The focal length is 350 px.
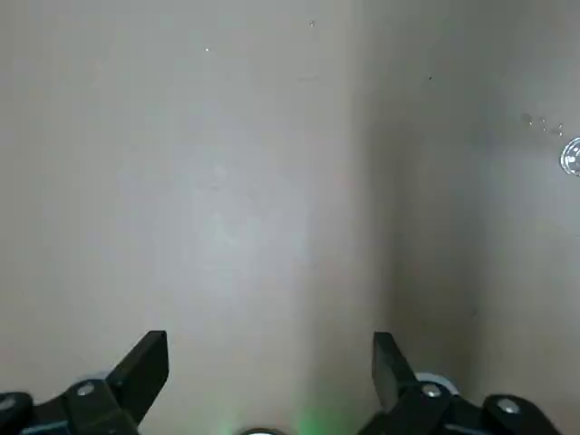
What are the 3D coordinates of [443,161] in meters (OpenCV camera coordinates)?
(0.237, -0.095, 0.546)

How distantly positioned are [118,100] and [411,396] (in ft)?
1.938

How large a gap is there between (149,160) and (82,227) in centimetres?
17.2

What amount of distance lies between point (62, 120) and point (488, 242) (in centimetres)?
71.7

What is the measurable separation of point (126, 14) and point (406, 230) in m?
0.541

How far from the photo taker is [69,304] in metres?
0.636

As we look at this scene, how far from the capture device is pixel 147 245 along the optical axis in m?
0.601

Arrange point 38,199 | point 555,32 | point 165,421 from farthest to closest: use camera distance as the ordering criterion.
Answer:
point 165,421 → point 38,199 → point 555,32

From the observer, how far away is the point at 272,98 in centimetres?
53.4

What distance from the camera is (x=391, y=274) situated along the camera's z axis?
0.596m

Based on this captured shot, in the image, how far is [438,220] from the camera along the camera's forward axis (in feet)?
1.870

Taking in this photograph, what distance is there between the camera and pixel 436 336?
622 mm

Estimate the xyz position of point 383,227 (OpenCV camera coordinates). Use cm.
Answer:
(15.1, 0.9, 57.7)

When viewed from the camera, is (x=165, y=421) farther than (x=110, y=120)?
Yes

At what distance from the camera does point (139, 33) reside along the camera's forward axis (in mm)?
518

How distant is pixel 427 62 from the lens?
1.681 ft

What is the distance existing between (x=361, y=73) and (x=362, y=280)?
33.0 cm

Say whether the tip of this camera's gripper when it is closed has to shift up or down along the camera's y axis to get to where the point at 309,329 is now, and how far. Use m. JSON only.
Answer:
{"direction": "down", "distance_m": 0.140}

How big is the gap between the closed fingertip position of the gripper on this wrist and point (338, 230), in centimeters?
43.5

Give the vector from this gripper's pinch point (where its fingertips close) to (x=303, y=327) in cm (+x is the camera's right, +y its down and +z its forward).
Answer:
(2.9, 13.7, 47.2)

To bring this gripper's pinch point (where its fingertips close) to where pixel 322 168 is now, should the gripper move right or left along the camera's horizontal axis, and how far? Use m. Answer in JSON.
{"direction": "right", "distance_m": 0.057}

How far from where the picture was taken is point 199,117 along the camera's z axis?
1.788 feet

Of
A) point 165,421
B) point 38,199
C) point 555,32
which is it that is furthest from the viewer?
point 165,421

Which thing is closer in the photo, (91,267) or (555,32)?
(555,32)

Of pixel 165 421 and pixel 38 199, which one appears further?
pixel 165 421

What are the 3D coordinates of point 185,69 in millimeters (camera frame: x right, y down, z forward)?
(-161, -232, 528)

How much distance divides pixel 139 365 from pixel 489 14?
0.608m
